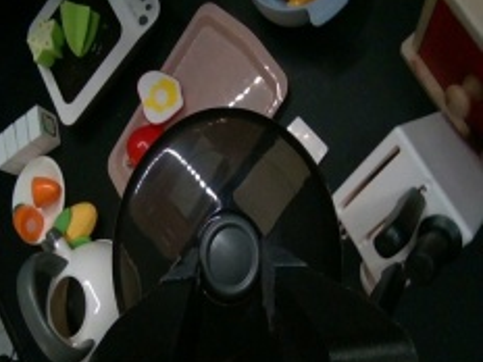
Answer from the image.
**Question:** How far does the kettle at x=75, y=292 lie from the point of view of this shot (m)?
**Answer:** Looks like 0.380 m.

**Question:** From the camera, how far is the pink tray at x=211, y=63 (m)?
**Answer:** The depth is 0.413 m.

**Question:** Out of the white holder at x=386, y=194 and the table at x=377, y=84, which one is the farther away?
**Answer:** Probably the table.

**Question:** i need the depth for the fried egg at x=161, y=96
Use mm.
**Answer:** 405 mm or so.

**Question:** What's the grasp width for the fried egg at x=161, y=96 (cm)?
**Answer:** Around 5.1 cm across.

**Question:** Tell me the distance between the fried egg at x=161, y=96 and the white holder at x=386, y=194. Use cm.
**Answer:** About 27.5 cm, straight-line.

